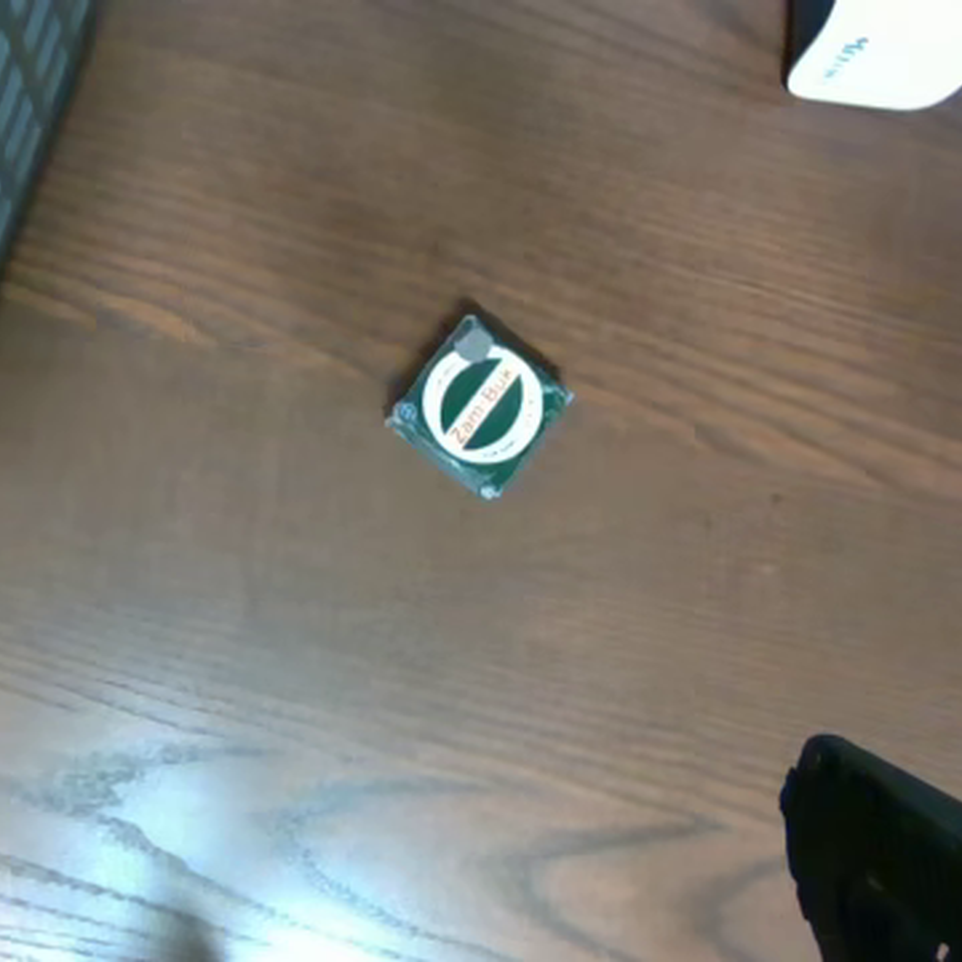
- Is the fingertip distance to the green ointment box @ column 487, row 399 shorter than 10 centimetres?
(A) Yes
(B) No
- B
